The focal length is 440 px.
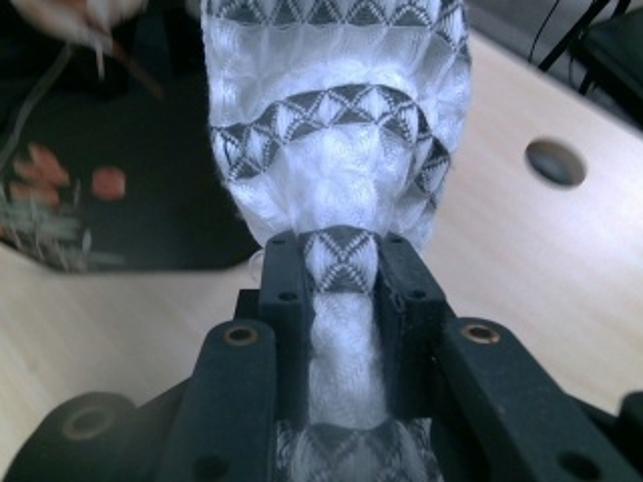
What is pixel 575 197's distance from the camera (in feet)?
1.11

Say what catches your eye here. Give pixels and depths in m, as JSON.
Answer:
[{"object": "cloth", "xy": [336, 131], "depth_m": 0.100}]

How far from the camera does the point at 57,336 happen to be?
237 millimetres

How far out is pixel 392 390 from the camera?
0.272ft

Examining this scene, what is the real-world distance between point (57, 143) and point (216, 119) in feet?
0.36

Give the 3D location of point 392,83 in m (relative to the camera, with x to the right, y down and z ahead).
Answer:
(0.017, -0.037, 0.104)

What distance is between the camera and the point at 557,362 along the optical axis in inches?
10.82

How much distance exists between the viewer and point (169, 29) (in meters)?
0.15

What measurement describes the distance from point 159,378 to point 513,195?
0.27 m

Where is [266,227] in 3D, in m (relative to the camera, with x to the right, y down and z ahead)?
(-0.013, -0.003, 0.104)

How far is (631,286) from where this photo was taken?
0.31 meters

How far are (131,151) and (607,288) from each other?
308 mm

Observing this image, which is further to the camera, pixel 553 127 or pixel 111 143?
pixel 553 127

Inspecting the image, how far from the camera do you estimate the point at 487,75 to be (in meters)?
0.39

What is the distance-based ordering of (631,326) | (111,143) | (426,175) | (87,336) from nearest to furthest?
(426,175) → (111,143) → (87,336) → (631,326)

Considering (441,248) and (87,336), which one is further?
(441,248)

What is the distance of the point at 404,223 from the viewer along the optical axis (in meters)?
0.12
